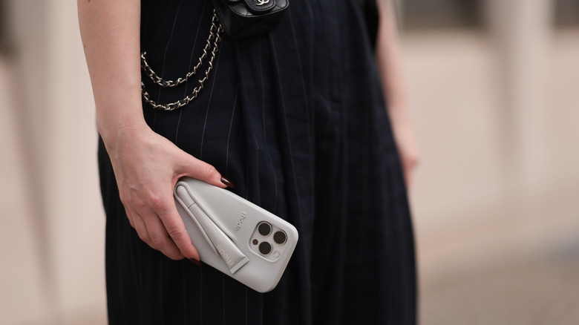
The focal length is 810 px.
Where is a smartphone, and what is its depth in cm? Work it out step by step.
Pixel: (234, 234)
Opposite edges: (175, 188), (283, 269)
Size in pixels = √((283 - 175)² + (269 - 188)²) = 135 px
Physical size ≈ 14.8 cm
Distance from the camera = focal length · physical size / size in pixels = 810 · 14.8 / 135 = 88.8 cm
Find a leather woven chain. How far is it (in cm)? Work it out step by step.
Pixel: (174, 83)
Opposite edges: (151, 104), (223, 30)
Size in pixels = √((223 - 151)² + (104 - 30)²) = 103 px
Physical size ≈ 11.5 cm
Distance from the camera = focal length · physical size / size in pixels = 810 · 11.5 / 103 = 90.4 cm
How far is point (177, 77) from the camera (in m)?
0.898
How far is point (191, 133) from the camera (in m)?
0.892
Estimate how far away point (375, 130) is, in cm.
111.5
